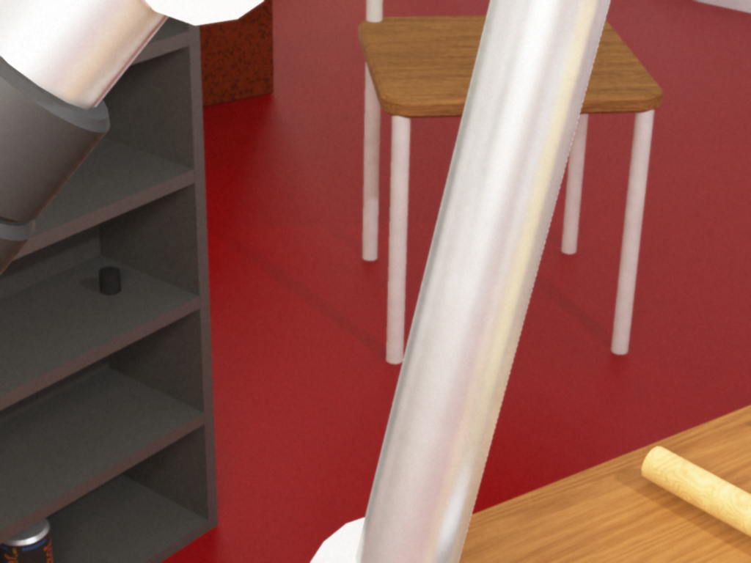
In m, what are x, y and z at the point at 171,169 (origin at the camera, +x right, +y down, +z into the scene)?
(-0.245, -0.135, 1.817)

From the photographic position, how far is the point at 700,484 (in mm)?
1010

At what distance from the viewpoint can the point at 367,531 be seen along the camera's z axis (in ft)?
2.450

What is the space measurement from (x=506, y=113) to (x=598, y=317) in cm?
200.5

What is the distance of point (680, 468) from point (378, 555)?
0.352 m

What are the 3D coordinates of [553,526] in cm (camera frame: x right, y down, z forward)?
(11.8, 16.3, 100.3)

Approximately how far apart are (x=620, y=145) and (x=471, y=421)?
270.3cm

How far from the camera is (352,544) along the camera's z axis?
768 mm

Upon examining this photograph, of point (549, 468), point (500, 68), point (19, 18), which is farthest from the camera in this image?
point (549, 468)

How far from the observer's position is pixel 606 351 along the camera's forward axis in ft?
8.281

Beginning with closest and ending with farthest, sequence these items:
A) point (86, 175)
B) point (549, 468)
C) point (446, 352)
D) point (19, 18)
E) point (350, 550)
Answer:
point (19, 18) → point (446, 352) → point (350, 550) → point (86, 175) → point (549, 468)

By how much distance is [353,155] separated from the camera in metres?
3.260

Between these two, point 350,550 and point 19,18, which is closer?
point 19,18

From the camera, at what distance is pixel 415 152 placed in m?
3.281

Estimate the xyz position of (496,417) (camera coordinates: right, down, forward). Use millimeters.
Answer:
(58, 65, 721)

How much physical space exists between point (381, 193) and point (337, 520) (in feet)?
3.674

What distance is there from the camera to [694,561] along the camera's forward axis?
0.973 meters

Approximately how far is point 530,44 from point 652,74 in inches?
126.23

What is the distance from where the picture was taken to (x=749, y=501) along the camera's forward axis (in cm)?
99.0

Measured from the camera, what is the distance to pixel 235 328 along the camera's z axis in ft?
8.441

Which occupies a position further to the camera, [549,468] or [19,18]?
[549,468]

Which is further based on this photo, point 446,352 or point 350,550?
point 350,550

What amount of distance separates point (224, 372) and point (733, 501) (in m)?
1.525
